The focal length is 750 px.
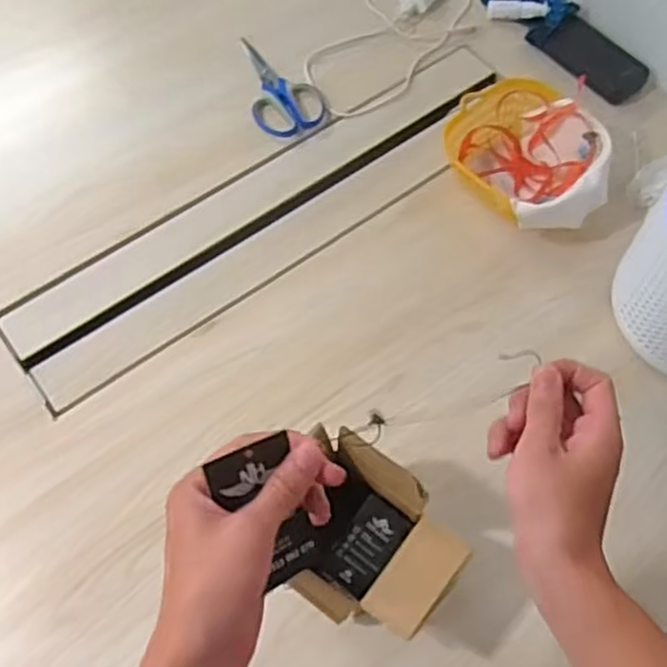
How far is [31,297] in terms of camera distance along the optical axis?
0.84 metres

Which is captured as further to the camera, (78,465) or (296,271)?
(296,271)

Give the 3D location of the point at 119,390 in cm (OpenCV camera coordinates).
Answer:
(-22.2, 6.0, 79.3)

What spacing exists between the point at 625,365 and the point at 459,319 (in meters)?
0.19

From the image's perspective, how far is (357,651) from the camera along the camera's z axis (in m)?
0.66

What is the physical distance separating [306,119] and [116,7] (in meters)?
0.31

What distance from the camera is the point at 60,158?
36.01 inches

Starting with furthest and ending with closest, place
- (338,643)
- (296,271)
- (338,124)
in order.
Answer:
(338,124) > (296,271) > (338,643)

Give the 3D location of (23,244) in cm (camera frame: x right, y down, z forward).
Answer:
(-34.8, -10.1, 86.3)

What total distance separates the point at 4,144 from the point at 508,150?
61.3 centimetres

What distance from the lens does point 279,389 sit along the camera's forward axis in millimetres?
789

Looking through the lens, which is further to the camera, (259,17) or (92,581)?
(259,17)

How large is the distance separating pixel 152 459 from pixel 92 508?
72 millimetres

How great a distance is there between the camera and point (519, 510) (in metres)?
0.41

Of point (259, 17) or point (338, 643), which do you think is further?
point (259, 17)

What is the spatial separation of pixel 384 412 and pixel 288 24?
1.866 ft

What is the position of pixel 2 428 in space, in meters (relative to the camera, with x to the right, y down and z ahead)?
(-0.332, 0.096, 0.770)

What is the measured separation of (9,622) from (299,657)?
265mm

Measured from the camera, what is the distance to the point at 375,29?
1020 millimetres

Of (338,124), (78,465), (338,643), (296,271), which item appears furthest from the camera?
(338,124)

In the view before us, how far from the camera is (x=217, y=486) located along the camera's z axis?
402 mm

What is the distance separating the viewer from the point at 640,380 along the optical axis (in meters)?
0.80

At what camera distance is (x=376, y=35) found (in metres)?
1.02
